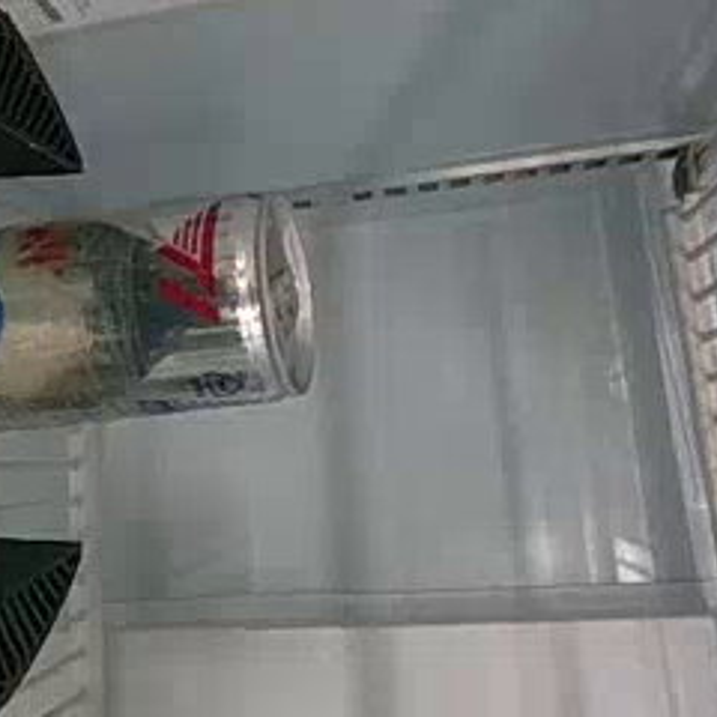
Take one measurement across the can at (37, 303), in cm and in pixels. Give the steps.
Real size ≈ 4.9 cm
Opposite edges: (29, 228), (52, 426)
Size in pixels = sqrt((52 - 29)^2 + (426 - 228)^2) = 199 px
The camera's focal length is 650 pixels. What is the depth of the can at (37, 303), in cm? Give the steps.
Distance from the camera = focal length * real size / size in pixels = 650 * 4.9 / 199 = 16.0 cm
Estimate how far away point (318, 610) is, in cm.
30.1
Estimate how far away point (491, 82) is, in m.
0.21
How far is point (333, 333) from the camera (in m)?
0.32
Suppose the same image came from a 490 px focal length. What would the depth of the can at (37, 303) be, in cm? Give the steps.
Distance from the camera = focal length * real size / size in pixels = 490 * 4.9 / 199 = 12.1 cm
